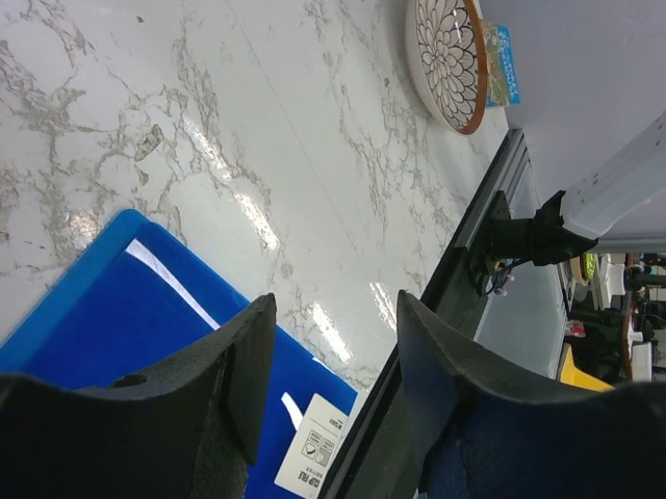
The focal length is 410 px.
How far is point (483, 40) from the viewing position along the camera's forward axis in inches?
21.95

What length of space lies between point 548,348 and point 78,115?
100.6cm

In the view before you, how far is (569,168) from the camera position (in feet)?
2.738

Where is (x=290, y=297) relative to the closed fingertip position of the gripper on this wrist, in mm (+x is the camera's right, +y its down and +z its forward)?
(-37, 19, 175)

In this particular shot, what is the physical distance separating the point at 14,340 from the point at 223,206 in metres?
0.136

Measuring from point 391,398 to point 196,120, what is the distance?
0.335 meters

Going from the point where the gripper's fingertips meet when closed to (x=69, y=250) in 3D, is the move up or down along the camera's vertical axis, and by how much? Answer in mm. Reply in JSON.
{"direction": "up", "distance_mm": 19}

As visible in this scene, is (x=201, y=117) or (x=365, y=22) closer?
(x=201, y=117)

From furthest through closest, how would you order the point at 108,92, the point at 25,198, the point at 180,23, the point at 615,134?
the point at 615,134 → the point at 180,23 → the point at 108,92 → the point at 25,198

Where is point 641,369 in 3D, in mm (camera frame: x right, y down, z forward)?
(2218, 870, 2956)

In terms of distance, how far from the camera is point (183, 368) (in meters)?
0.081

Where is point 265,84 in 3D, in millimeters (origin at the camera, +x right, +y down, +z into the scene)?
(-55, -126, 307)

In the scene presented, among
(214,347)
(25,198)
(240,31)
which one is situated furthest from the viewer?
(240,31)

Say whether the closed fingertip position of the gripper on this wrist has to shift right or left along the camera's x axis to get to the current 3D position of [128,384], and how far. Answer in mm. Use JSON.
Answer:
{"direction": "left", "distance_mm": 35}

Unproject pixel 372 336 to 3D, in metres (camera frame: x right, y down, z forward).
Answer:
(0.033, 0.085, 0.409)

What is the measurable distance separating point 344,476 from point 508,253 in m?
0.400

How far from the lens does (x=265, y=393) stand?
12.7 cm

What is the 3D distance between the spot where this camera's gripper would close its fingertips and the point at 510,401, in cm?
10.3

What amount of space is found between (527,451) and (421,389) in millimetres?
50

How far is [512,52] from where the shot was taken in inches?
29.27

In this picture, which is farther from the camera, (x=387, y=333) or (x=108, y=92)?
(x=387, y=333)

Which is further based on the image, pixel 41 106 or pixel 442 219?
pixel 442 219

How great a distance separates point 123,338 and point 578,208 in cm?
54.2

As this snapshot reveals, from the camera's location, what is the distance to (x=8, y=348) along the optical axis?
0.186 metres

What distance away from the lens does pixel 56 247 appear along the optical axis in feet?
0.662

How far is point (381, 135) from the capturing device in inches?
16.82

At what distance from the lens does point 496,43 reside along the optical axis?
64.8 cm
